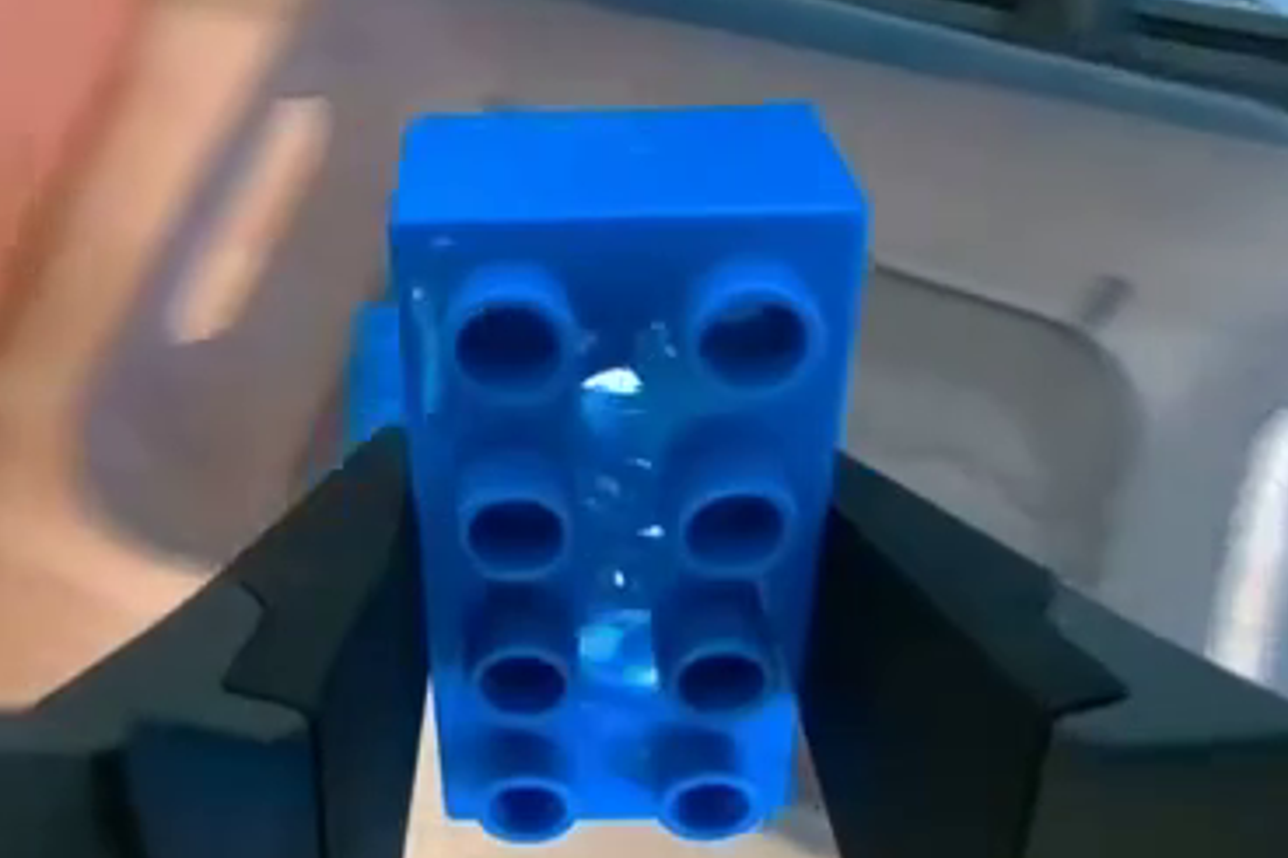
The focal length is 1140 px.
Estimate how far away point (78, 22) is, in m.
0.30
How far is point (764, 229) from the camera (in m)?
0.08
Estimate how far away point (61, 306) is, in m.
0.31
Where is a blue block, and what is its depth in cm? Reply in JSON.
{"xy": [628, 243], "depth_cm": 7.7}
